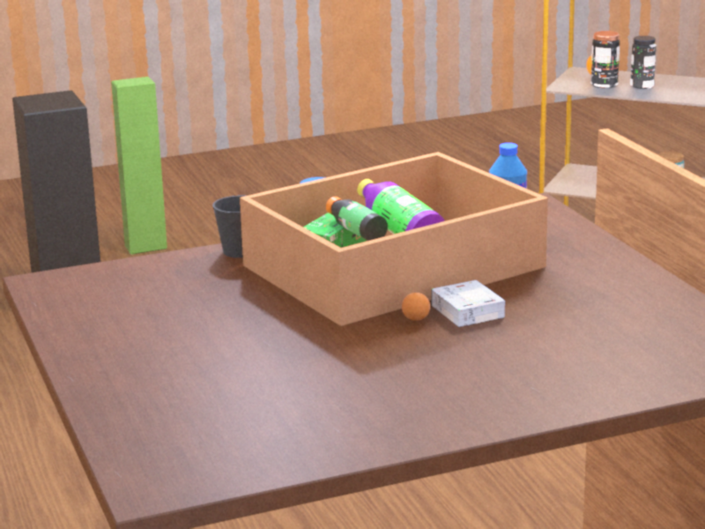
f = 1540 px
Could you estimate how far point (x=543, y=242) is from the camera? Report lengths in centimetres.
Roughly 250 centimeters.
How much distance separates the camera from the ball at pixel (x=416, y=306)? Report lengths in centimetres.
The ball at pixel (x=416, y=306) sits about 231 centimeters away.
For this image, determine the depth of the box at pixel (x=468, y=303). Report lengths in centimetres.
About 232 centimeters from the camera.
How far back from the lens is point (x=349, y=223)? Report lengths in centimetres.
Roughly 244 centimeters from the viewpoint.
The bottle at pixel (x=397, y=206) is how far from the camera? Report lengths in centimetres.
About 242 centimeters.
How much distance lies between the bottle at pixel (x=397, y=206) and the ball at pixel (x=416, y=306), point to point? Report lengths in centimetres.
Estimated: 19 centimeters.
